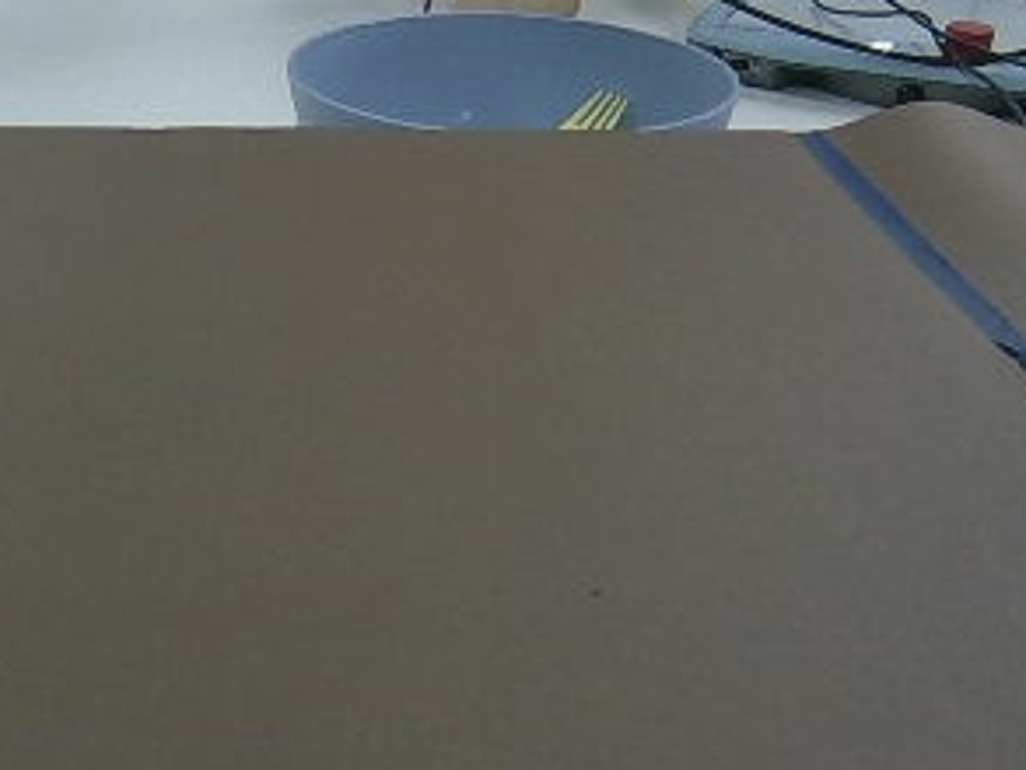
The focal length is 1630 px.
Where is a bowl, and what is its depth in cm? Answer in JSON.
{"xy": [474, 71], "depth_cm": 79.3}
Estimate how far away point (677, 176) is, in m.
0.580
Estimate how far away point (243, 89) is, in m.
1.012
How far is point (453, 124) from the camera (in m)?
0.788
